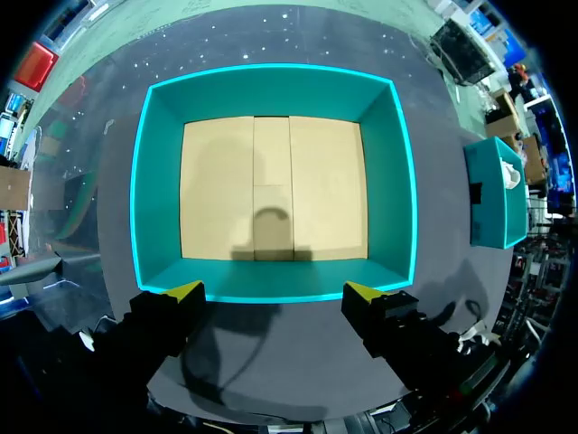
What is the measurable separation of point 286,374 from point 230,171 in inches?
18.61

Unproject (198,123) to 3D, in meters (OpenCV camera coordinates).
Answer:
(-0.168, -0.185, 0.322)

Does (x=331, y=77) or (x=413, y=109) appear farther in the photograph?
(x=413, y=109)

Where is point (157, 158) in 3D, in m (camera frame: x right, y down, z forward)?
(-0.195, -0.090, 0.244)

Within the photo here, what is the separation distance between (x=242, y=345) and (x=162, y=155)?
1.322 feet

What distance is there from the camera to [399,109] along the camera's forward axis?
20.4 centimetres

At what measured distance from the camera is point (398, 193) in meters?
0.235

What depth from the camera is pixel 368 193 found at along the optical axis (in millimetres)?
331

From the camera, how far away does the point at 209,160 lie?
326 mm

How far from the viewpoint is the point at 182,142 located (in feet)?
1.058

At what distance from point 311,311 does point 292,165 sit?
0.281 meters

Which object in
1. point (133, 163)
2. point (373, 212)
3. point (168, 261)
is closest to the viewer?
point (133, 163)

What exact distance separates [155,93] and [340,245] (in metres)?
0.411

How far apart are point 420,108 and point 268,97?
400mm

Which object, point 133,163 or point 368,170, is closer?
point 133,163

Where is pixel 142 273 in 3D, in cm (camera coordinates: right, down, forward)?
(-18.9, 7.7, 19.9)

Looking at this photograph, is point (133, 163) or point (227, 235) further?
point (227, 235)

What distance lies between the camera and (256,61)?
12.84 inches

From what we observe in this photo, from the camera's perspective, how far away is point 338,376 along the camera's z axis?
34.9 cm

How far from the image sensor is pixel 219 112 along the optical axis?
0.989 feet

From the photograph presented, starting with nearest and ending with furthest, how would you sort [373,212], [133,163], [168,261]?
[133,163]
[168,261]
[373,212]

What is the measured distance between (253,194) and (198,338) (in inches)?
13.45

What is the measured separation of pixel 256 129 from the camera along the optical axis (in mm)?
327
